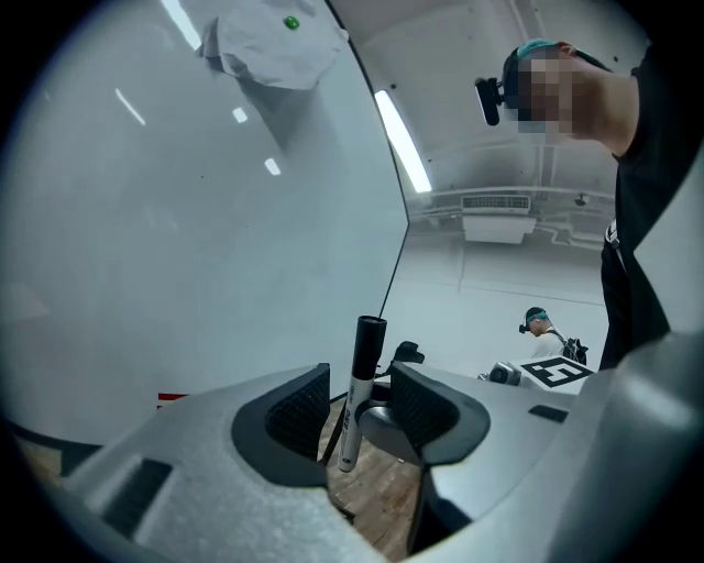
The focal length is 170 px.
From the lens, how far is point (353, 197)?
0.40 m

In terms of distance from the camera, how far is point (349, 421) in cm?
10.7

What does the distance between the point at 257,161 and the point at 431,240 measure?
320.1cm

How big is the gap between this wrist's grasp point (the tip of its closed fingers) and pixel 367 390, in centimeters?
2.5

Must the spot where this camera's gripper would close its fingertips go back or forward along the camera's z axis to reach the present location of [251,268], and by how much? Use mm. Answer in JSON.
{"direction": "forward", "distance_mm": 109}

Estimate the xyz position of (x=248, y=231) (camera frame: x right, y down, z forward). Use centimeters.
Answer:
(-15.2, -7.0, 20.2)

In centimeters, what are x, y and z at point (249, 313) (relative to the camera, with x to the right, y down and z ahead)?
(-16.6, 5.0, 22.8)

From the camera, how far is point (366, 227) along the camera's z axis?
48.6cm

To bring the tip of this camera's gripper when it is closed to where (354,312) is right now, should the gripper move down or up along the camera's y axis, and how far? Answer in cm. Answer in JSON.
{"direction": "down", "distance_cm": 4.9}

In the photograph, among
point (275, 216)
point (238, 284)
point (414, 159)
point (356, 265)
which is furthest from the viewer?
point (414, 159)

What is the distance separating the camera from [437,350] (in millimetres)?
2090

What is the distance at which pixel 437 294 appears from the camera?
244.9 cm

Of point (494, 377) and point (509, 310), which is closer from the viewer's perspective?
point (494, 377)

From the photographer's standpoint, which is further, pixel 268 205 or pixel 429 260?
pixel 429 260

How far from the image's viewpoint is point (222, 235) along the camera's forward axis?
0.17m

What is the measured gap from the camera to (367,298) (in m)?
0.61

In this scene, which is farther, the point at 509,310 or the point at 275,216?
the point at 509,310

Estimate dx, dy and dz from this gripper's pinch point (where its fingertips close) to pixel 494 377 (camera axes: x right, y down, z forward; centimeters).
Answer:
(11.7, 3.4, 0.3)

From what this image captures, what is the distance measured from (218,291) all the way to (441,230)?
331.7cm

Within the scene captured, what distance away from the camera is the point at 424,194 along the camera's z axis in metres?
2.26

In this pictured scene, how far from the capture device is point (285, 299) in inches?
11.26

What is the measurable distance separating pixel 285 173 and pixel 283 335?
28.8 centimetres

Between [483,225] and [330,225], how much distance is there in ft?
8.32

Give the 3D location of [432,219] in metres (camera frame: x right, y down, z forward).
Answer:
(1.398, -1.151, 2.802)

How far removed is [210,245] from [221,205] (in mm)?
52

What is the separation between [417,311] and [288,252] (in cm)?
252.2

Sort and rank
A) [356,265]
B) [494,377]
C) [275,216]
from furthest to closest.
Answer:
[356,265], [275,216], [494,377]
